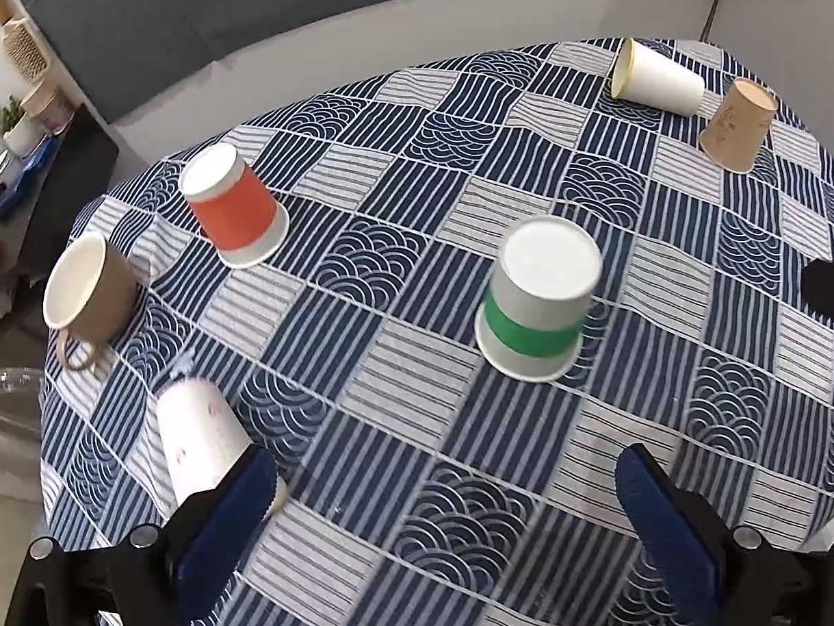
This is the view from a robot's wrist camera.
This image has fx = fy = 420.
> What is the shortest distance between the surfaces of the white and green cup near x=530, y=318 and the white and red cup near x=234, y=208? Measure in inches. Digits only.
7
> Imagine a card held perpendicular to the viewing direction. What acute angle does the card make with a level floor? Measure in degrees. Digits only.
27
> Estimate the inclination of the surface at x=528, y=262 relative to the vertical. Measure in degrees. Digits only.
89
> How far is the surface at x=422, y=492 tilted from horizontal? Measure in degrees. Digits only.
0
